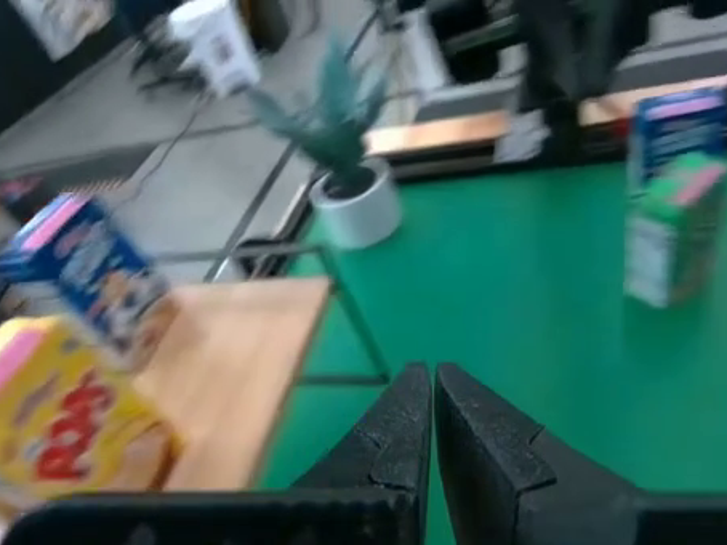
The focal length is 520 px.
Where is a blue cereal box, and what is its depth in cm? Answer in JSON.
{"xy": [68, 255], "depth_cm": 35.1}
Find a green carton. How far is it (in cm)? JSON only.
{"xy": [673, 223], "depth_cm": 40.1}
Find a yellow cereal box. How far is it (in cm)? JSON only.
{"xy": [39, 430], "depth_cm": 25.3}
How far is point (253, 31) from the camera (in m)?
4.353
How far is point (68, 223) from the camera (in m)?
0.352
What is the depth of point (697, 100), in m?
0.480
